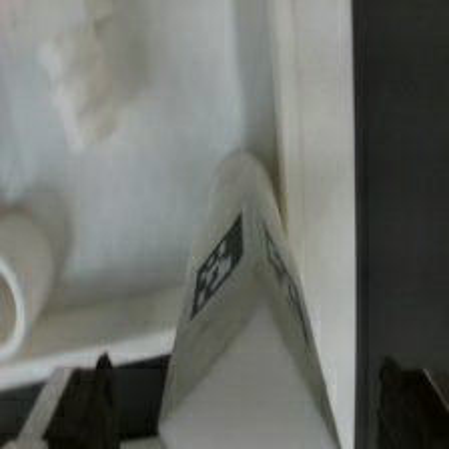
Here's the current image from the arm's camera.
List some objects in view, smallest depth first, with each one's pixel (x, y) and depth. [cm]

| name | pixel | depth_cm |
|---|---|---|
| white plastic part | [245, 371] | 6.7 |
| white plastic part | [75, 63] | 12.0 |
| white plastic part | [27, 269] | 14.8 |

